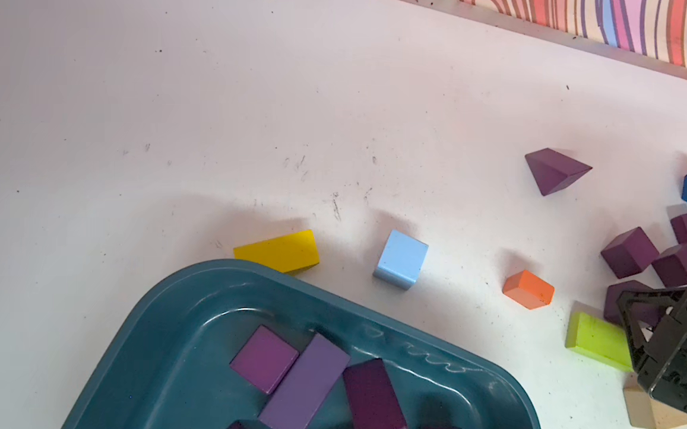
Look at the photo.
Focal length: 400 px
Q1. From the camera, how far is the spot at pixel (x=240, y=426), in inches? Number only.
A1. 10.5

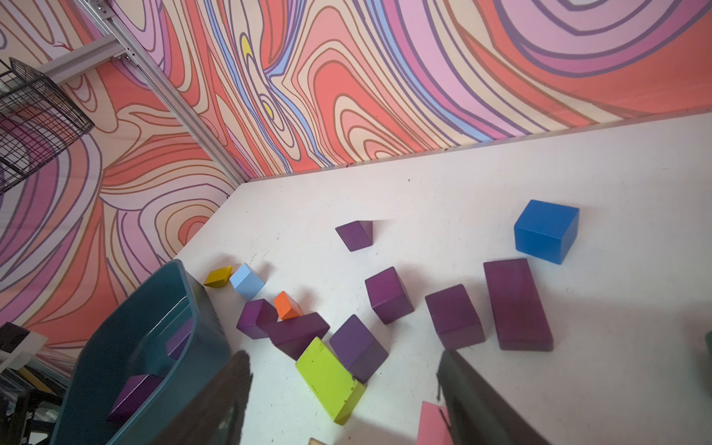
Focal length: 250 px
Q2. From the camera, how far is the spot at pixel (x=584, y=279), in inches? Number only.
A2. 6.9

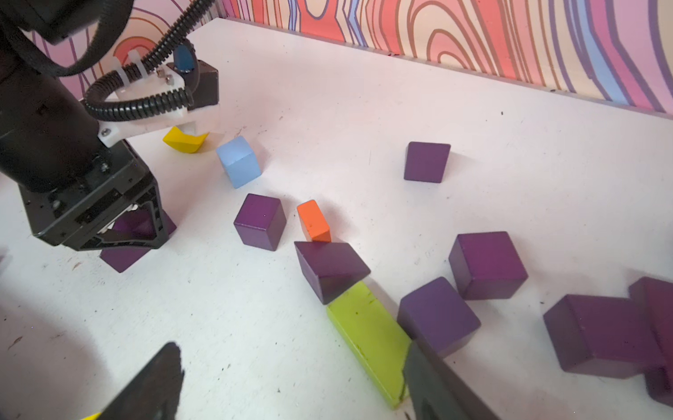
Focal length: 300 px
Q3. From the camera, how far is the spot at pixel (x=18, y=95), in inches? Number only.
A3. 5.0

